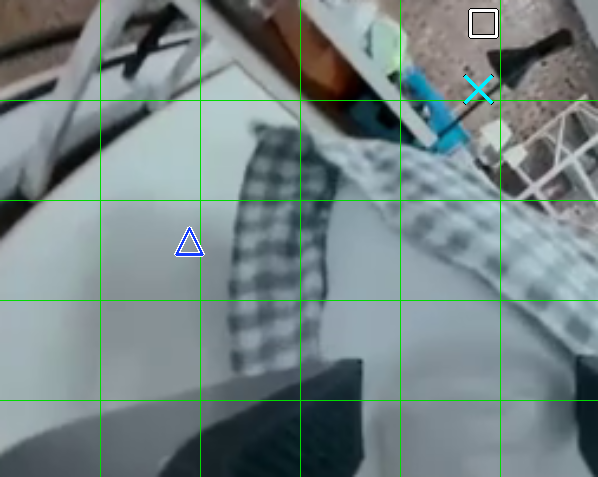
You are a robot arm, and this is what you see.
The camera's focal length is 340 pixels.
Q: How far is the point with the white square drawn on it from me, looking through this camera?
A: 2.16 m
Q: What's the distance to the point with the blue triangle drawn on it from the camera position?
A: 0.23 m
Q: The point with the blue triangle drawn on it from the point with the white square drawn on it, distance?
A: 2.96 m
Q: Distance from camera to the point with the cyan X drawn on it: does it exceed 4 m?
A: No
